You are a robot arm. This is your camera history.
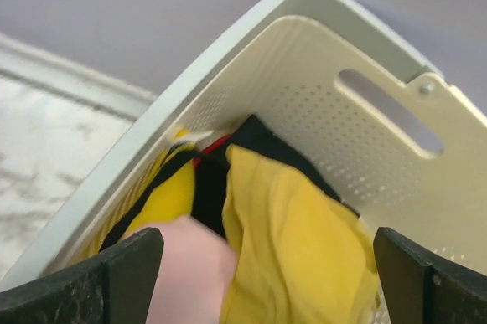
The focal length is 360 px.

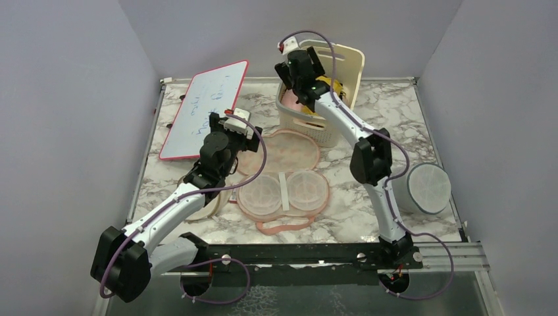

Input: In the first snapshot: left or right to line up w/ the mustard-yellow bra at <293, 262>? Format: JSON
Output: {"result": "right"}
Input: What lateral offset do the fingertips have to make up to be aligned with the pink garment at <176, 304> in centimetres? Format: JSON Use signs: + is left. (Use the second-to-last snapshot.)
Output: {"left_cm": 4.9}
